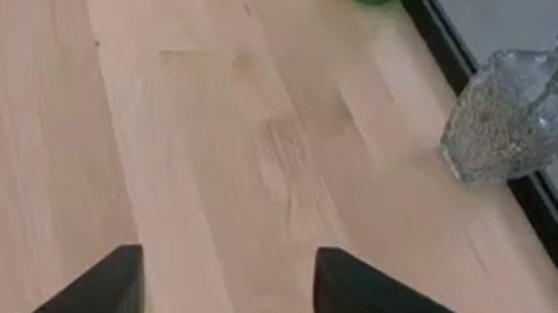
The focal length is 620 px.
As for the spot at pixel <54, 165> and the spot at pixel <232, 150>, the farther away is the spot at pixel <232, 150>.
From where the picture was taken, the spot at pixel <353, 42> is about 21.3 inches away.
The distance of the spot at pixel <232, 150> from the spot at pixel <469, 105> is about 6.9 inches.
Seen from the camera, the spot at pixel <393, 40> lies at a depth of 22.1 inches.
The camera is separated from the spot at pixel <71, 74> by 15.9 inches.
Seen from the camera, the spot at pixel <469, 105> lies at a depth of 18.3 inches.
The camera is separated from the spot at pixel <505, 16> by 94.9 inches.
